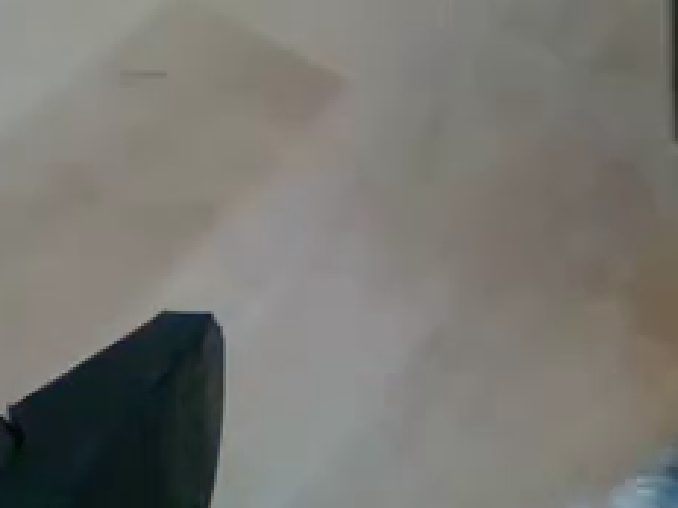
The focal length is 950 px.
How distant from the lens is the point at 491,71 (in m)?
0.229

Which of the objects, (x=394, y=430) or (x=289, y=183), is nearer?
(x=394, y=430)

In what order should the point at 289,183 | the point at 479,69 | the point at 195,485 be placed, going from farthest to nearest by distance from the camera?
the point at 479,69 > the point at 289,183 > the point at 195,485

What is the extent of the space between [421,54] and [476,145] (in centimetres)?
3.1

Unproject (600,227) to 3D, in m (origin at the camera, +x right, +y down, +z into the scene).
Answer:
(0.056, -0.006, 0.203)

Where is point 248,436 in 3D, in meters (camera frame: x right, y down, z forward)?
(-0.015, 0.030, 0.162)

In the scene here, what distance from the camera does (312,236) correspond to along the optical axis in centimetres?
19.0

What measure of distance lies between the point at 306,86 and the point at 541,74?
0.197 ft

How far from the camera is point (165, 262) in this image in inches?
7.09

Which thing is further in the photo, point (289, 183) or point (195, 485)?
point (289, 183)

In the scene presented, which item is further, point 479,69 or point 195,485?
point 479,69

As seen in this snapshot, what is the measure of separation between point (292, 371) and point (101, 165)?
59 millimetres

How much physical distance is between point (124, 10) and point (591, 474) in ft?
0.472

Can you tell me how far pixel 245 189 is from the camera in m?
0.194

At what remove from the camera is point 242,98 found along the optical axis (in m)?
0.209

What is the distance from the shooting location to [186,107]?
0.671 feet

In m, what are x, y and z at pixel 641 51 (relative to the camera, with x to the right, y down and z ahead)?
(0.080, -0.053, 0.244)

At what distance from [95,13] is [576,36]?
0.121m

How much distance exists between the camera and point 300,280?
0.183m

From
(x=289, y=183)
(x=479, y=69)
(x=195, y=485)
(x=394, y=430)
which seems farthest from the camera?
(x=479, y=69)

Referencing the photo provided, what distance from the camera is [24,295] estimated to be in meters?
0.171

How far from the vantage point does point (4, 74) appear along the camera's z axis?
0.202m

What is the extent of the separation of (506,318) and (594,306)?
0.064ft
